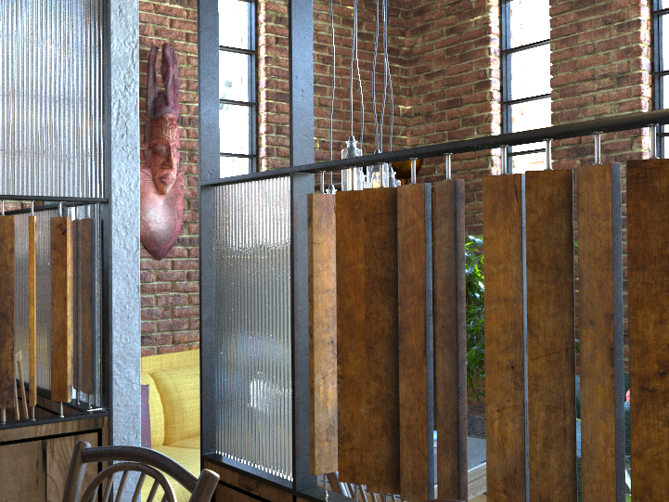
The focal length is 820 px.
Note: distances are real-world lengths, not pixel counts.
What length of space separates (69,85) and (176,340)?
2387 mm

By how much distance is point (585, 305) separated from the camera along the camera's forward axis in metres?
1.08

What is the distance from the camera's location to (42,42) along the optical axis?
2.11m

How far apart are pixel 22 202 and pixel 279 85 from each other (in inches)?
73.9

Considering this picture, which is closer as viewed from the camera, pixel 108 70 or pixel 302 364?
pixel 302 364

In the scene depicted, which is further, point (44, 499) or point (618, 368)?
point (44, 499)

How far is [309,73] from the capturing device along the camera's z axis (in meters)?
1.54

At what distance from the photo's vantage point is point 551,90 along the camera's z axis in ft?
15.3

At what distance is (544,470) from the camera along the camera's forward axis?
1119 millimetres

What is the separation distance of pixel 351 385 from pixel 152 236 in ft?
9.79

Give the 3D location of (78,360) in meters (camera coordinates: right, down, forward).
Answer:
(-0.74, 0.32, 2.31)

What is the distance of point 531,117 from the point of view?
494cm

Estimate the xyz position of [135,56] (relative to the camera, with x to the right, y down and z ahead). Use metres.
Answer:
(-0.64, -0.62, 2.56)

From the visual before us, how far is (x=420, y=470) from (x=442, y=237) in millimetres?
364

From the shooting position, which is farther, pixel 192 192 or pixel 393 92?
pixel 393 92

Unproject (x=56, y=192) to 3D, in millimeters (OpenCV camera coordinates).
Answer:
(-750, -158, 2138)

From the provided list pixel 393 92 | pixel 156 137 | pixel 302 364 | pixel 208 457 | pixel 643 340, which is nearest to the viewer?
pixel 643 340

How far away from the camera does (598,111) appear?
4454 mm

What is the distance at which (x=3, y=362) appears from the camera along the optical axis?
2039 mm

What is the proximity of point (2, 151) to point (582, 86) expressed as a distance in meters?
3.35

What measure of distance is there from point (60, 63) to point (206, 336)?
0.92 m

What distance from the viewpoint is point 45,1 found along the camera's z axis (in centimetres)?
212

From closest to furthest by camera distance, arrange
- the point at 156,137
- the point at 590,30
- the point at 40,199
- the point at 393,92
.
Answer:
1. the point at 40,199
2. the point at 156,137
3. the point at 590,30
4. the point at 393,92
